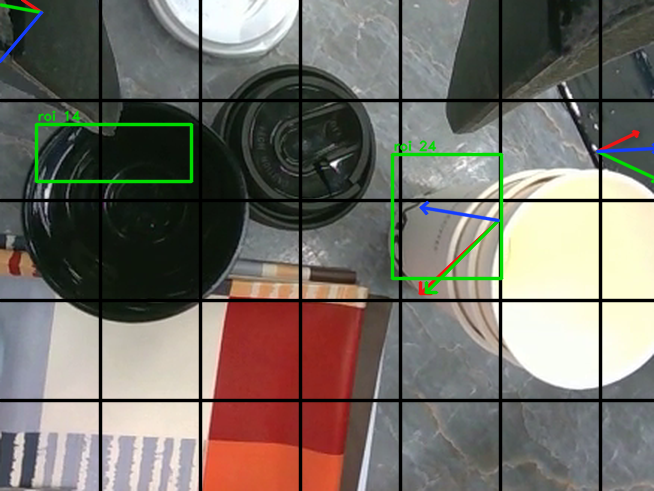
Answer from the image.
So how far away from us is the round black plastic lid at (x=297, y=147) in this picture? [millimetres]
Maybe 301 mm.
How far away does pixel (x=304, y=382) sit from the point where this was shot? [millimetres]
That's 365 mm.
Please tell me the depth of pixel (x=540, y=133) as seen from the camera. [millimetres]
Maybe 395 mm.
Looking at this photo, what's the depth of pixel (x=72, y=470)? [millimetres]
Around 338 mm.
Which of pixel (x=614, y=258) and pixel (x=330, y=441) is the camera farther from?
Pixel (x=330, y=441) is further.
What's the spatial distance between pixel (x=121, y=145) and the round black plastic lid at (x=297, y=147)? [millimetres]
90 mm
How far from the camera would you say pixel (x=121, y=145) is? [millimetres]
Roughly 283 mm.
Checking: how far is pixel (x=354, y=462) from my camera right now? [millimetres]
Depth: 385 mm.
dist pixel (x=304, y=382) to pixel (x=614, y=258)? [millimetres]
I get 187 mm.
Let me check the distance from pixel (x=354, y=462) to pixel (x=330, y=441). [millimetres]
Best guess: 26 mm.
